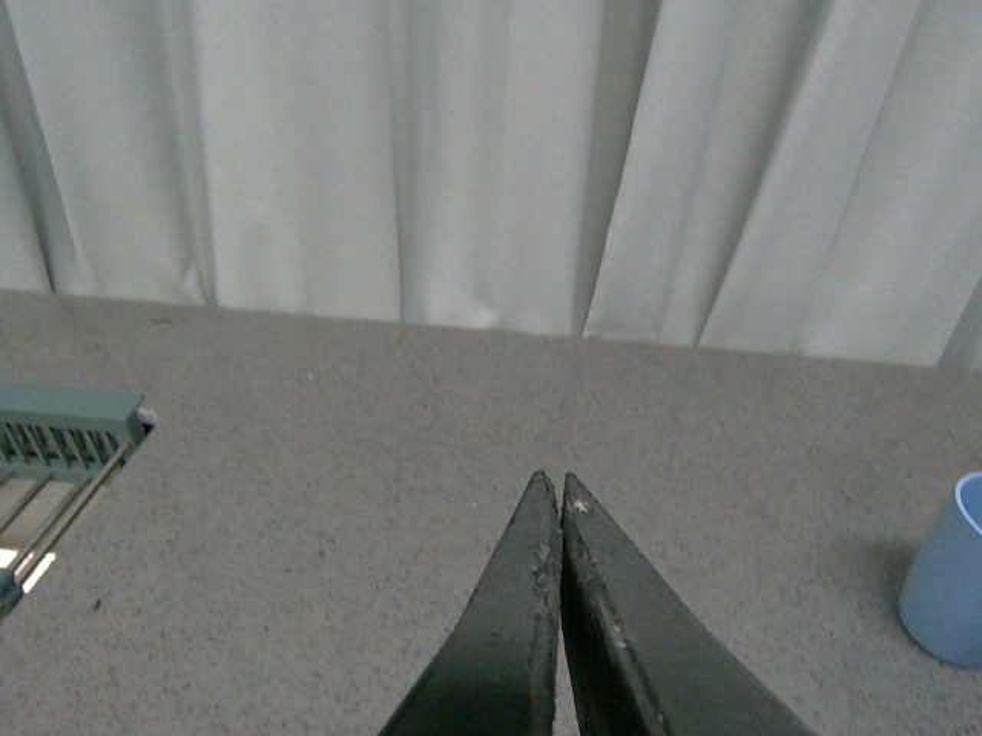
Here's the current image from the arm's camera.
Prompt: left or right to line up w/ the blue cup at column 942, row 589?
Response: right

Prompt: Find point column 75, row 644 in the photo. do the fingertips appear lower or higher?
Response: higher

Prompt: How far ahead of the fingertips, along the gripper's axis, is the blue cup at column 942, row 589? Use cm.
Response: ~17.1 cm

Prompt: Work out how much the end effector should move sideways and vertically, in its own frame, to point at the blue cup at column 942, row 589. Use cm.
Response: 26.0 cm to the right and 22.0 cm down

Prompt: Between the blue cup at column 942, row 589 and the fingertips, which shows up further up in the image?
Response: the fingertips

